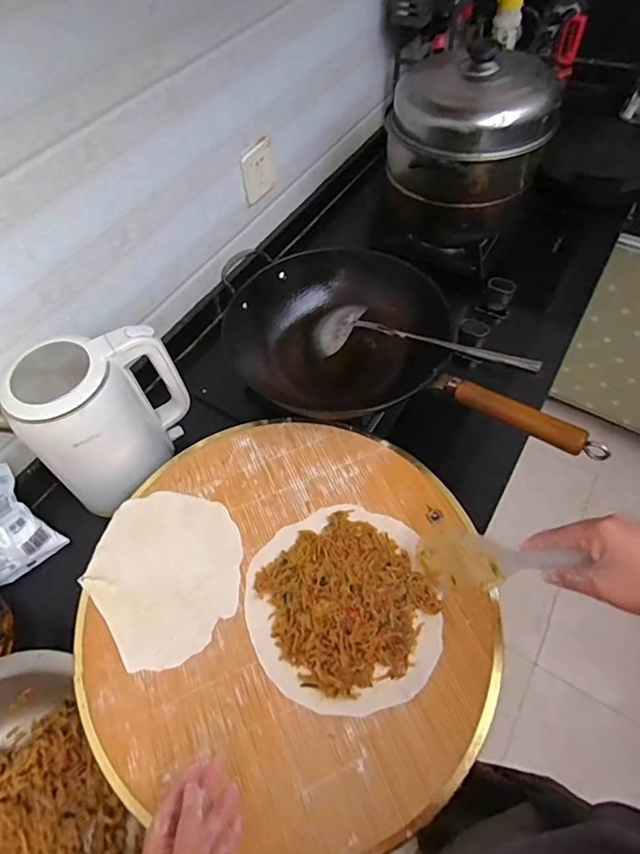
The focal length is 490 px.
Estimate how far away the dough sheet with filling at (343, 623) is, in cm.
53.7
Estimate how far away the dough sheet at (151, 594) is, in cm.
57.9
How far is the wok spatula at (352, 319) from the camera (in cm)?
68.9
